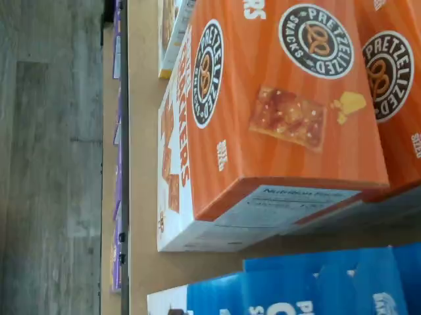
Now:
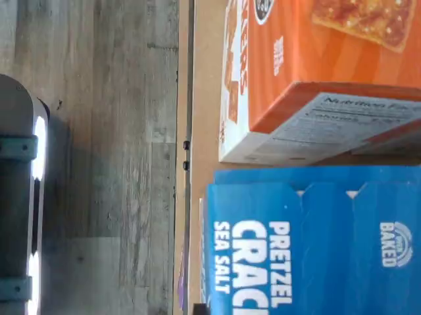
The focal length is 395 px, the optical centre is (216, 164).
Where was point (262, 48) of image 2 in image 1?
[204, 147]
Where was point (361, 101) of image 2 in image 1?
[293, 190]
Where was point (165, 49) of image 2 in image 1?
[88, 142]
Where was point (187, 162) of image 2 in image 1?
[123, 255]
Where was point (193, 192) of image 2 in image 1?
[132, 287]
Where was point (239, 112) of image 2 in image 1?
[181, 202]
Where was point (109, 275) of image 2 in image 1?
out of view
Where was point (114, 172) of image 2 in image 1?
[31, 273]
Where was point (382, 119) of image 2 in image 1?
[309, 204]
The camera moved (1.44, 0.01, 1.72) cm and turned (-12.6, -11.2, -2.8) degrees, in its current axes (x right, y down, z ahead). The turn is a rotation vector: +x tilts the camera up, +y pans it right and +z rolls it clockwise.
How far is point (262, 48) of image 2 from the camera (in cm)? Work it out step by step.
Match in image 1: (204, 147)
Lens distortion: small
Corrected for the turn = (204, 147) rotated by (12.6, 11.2, 2.8) degrees = (286, 58)
Disparity in x = 286 - 262 = 24 px
Pixels from centre = 286 - 216 = 70 px
Depth = (focal length · move right - pixels from centre · move ahead) / disparity = (395 · 1.44 - 70 · 1.72) / 24 = (568.8 - 120.4) / 24 = 448.4 / 24 = 18.7 cm
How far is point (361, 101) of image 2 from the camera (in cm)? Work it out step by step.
Match in image 1: (293, 190)
Lens distortion: small
Corrected for the turn = (293, 190) rotated by (12.6, 11.2, 2.8) degrees = (380, 107)
Disparity in x = 380 - 361 = 19 px
Pixels from centre = 380 - 216 = 164 px
Depth = (focal length · move right - pixels from centre · move ahead) / disparity = (395 · 1.44 - 164 · 1.72) / 19 = (568.8 - 282.08) / 19 = 286.72 / 19 = 15.1 cm
